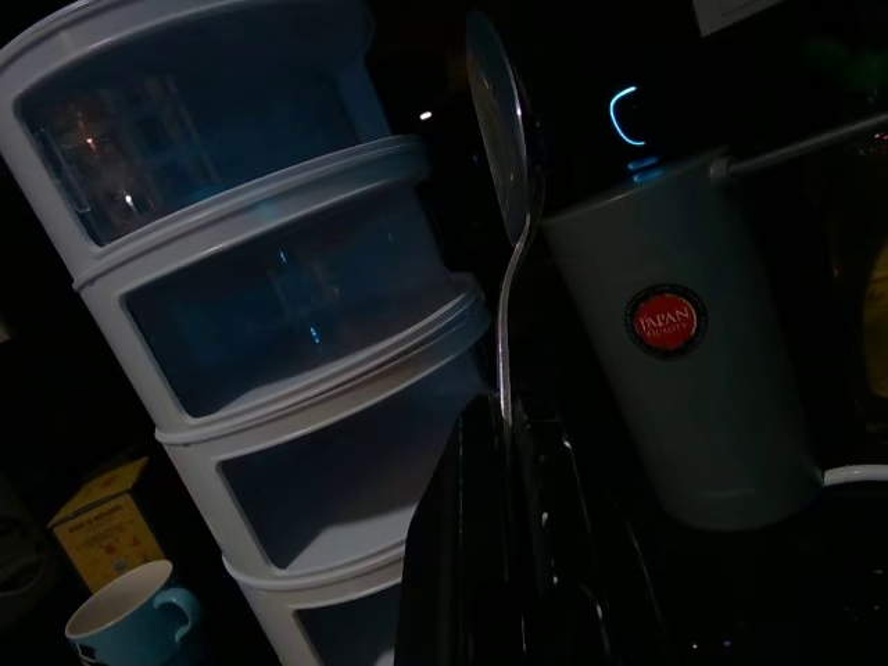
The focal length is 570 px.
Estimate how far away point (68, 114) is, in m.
0.294
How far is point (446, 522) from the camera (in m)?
0.073
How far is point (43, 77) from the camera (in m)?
0.276
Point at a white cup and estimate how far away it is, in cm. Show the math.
Position in the image: (679, 361)
Opposite edges: (613, 391), (777, 320)
Size in pixels = sqrt((777 - 613)**2 + (391 - 320)**2) = 179 px
Real size ~ 10.8 cm
Distance = focal length * real size / size in pixels = 570 * 10.8 / 179 = 34.4 cm
